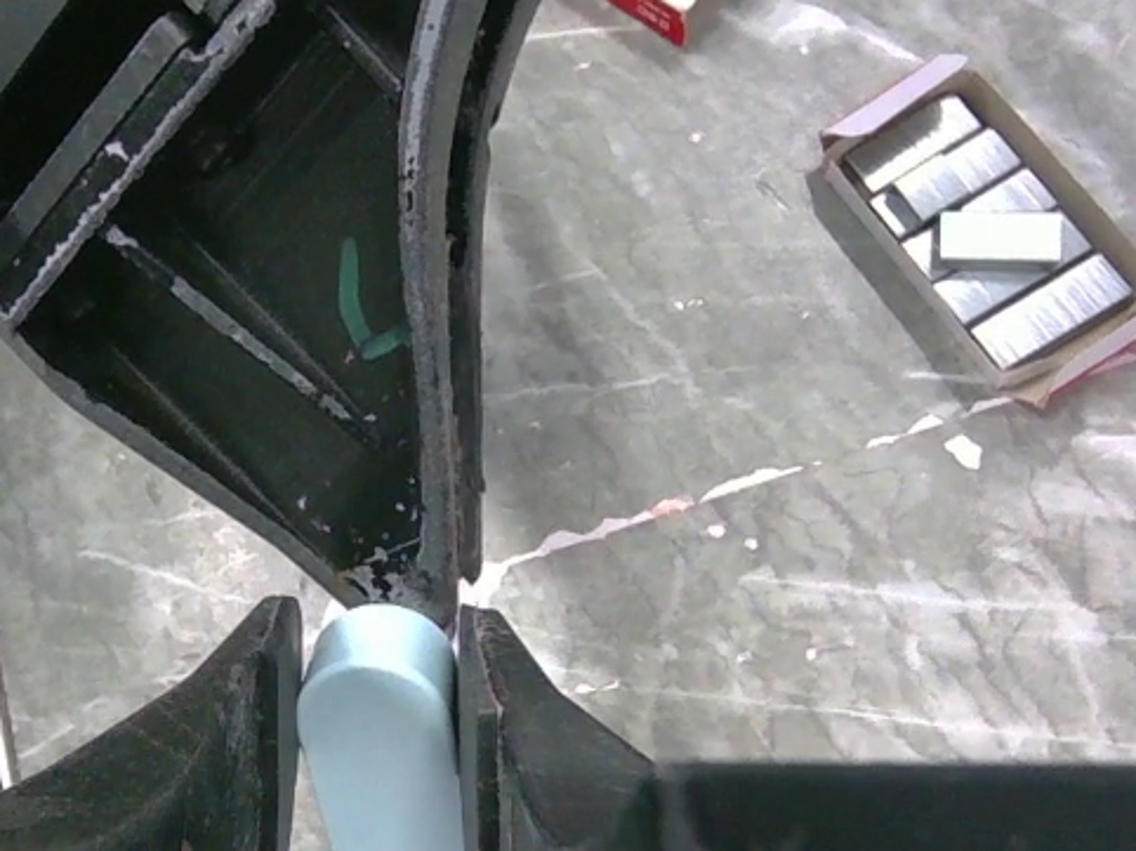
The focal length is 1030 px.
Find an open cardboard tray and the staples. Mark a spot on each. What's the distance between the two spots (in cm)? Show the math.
Open cardboard tray: at (837, 154), depth ≈ 25.3 cm
Staples: at (1059, 295), depth ≈ 23.7 cm
Offset in the image plane ≈ 6.0 cm
Depth offset = 25.3 − 23.7 = 1.6 cm
Straight-line distance = √(offset in the image plane² + depth offset²) = √(6.0² + 1.6²) = 6.2 cm
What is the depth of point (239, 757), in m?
0.10
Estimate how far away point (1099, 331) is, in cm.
23.7
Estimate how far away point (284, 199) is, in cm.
14.1
